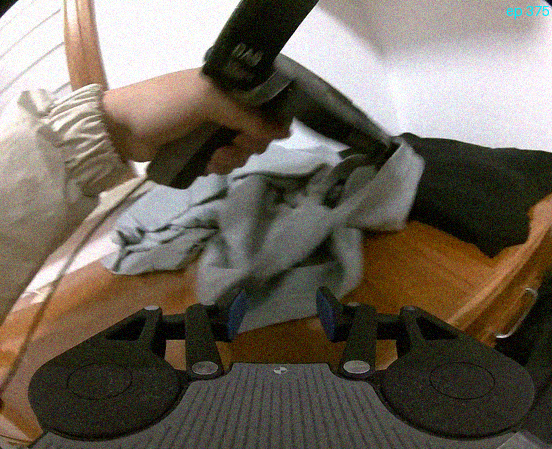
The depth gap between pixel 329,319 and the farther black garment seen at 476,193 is 11 centimetres.
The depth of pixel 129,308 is 25 centimetres.
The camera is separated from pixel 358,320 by 8 centimetres.
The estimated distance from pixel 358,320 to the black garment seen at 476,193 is 22 centimetres.
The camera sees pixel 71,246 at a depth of 42 centimetres.
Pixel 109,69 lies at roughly 33 centimetres from the camera.
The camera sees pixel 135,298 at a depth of 27 centimetres.
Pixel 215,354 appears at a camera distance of 6 centimetres.
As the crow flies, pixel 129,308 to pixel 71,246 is 33 centimetres.
